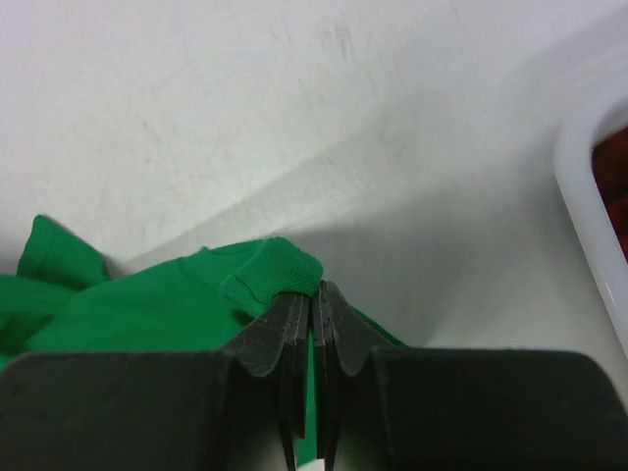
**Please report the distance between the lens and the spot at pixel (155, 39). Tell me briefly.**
Around 30.8 cm.

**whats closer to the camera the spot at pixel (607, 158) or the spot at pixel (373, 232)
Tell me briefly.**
The spot at pixel (607, 158) sits closer.

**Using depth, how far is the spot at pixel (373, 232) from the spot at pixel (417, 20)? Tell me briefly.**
Just about 15.3 cm.

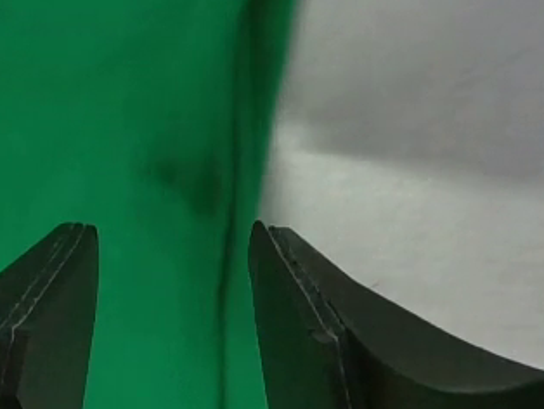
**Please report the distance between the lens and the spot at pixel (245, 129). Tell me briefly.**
Around 16.6 cm.

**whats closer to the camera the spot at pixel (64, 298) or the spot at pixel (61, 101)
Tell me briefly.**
The spot at pixel (64, 298) sits closer.

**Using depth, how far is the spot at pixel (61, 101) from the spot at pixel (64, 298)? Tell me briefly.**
Just about 7.5 cm.

